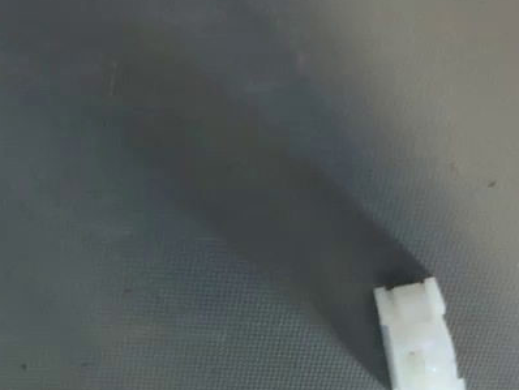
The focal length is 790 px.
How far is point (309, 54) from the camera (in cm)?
12.9
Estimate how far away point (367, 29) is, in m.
0.128
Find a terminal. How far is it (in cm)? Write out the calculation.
Position in the image: (423, 369)
Edges: (390, 378), (457, 364)
Apparent size = √((457 − 390)² + (378 − 364)²) = 68 px
True size ≈ 1.1 cm
Distance from the camera = focal length × true size / apparent size = 790 × 1.1 / 68 = 12.8 cm
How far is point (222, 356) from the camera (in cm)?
15.3
